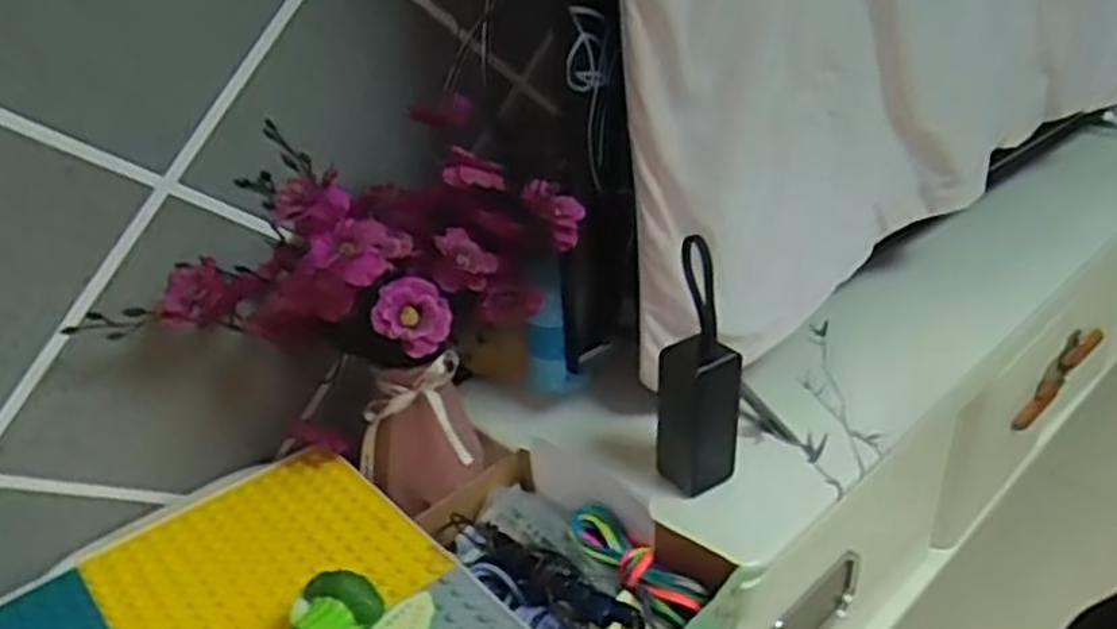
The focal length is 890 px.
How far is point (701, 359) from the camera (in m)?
0.737
